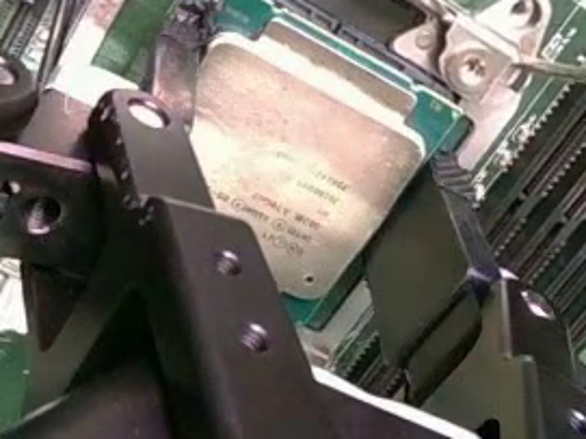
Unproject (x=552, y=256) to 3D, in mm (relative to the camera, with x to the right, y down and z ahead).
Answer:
(51, 7, 173)

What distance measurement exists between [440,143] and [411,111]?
0.012 m

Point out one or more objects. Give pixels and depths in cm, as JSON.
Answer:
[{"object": "cpu", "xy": [295, 169], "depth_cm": 14.8}]

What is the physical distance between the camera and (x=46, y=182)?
10.7 cm

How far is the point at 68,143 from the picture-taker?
113mm

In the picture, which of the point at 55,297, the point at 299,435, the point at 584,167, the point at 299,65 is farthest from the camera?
the point at 584,167

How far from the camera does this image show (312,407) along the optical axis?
7.8cm

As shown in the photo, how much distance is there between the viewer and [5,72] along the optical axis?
0.106 m

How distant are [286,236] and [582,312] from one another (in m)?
0.068

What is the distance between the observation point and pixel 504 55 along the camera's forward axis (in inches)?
5.87

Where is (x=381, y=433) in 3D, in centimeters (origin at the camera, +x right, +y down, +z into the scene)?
(0.9, 2.2, 9.0)

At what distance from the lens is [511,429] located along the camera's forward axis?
0.324 ft

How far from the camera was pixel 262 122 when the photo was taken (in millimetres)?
143

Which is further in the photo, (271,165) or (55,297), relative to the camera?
(271,165)

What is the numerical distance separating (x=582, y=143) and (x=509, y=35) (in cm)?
2.7

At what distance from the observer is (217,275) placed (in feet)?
0.286

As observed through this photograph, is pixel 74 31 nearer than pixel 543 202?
Yes

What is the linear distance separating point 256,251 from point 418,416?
2.5 cm
